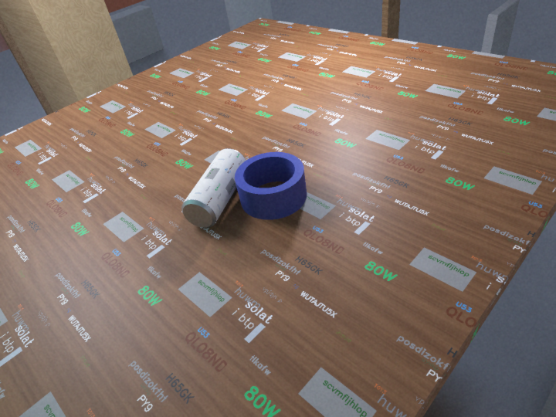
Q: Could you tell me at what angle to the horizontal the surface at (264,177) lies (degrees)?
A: 90°
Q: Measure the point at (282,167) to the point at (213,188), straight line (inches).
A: 5 inches
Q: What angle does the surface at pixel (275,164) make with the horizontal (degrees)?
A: 90°
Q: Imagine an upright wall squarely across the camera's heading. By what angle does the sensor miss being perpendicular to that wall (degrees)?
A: 49°
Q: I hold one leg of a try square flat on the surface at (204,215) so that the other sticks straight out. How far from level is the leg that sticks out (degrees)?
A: 0°
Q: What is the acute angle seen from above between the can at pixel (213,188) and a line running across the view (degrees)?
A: 72°
